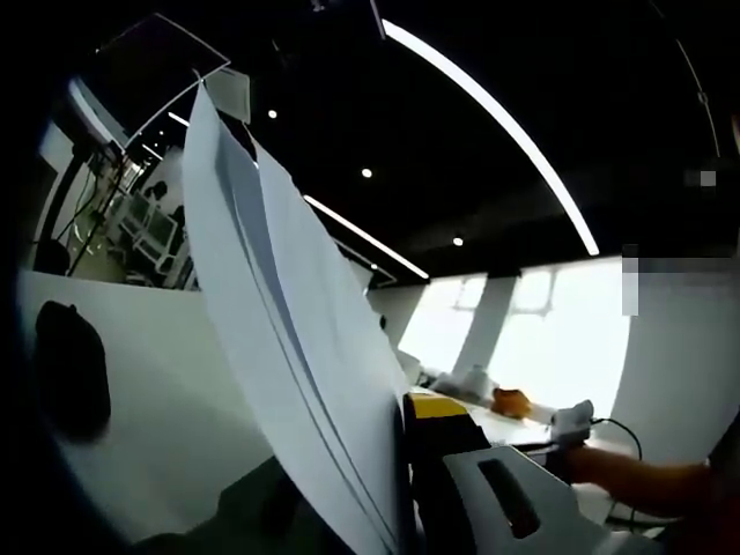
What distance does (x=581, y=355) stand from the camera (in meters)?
1.868

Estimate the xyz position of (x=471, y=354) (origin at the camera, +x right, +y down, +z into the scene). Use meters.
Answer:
(1.107, 1.059, 3.178)

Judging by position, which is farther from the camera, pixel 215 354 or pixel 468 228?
pixel 468 228

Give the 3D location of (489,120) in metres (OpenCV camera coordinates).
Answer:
(0.855, -1.384, 1.687)

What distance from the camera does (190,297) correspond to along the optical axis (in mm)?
393

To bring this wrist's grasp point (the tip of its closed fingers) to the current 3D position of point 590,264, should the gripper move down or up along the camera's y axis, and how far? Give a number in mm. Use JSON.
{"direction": "up", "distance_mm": 229}

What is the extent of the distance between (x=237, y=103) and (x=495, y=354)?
4.602 metres

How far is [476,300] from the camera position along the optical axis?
371.9 cm

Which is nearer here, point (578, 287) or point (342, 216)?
point (578, 287)

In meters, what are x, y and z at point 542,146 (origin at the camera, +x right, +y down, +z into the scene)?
(1.319, -1.158, 1.601)

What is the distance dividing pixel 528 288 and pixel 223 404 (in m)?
3.462

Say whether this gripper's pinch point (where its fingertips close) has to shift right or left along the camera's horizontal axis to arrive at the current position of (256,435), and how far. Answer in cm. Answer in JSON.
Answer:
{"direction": "left", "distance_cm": 10.5}

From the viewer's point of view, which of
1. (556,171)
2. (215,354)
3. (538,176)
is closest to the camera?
(215,354)

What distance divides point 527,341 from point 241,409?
3047 mm

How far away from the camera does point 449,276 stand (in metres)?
4.707

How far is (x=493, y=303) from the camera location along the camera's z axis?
133.31 inches

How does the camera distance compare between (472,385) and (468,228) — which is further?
(468,228)

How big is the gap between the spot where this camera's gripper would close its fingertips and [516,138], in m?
1.921

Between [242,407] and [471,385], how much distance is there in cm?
256.9

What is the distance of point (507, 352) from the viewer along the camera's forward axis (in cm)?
271.6

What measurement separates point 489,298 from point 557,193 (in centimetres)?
214.4

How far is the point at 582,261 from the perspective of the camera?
2391 mm

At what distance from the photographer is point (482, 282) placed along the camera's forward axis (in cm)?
381.8

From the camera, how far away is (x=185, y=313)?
289 millimetres

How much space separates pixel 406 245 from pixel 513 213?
2272 millimetres

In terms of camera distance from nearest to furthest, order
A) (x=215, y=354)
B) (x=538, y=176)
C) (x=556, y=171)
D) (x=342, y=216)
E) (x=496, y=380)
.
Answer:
(x=215, y=354)
(x=556, y=171)
(x=538, y=176)
(x=496, y=380)
(x=342, y=216)

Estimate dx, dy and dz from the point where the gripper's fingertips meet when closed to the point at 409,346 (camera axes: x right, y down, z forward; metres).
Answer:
(0.336, 1.212, 4.313)
